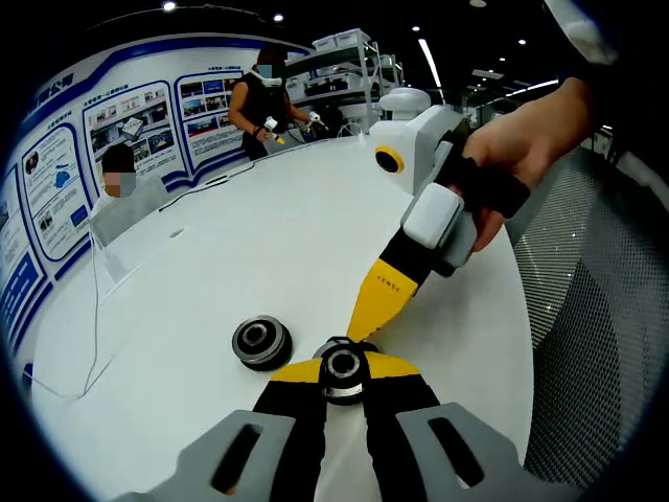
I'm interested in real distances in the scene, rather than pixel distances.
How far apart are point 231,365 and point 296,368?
8.6 cm

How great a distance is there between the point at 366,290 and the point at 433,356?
0.069m

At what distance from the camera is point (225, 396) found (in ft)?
0.394

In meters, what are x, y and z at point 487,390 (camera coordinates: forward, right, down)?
(0.100, 0.095, 0.087)

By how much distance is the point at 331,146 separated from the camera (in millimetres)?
1057

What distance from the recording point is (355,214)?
32.7 centimetres

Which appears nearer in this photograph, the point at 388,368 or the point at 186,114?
the point at 388,368

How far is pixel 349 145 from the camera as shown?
40.24 inches

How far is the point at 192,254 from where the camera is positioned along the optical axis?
30.2cm

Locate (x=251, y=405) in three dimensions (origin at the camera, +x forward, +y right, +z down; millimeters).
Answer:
(116, -60, 101)

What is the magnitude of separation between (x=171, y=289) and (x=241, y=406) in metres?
0.209

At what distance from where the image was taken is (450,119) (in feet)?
0.376

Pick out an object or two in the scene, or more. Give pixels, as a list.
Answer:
- rubber ring (325, 355)

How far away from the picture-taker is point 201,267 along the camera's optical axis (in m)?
0.268

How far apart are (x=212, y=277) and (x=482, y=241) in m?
0.288

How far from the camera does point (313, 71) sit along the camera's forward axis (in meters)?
2.768

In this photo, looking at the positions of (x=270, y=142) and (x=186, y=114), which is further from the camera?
(x=186, y=114)

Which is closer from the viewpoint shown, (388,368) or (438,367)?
(388,368)
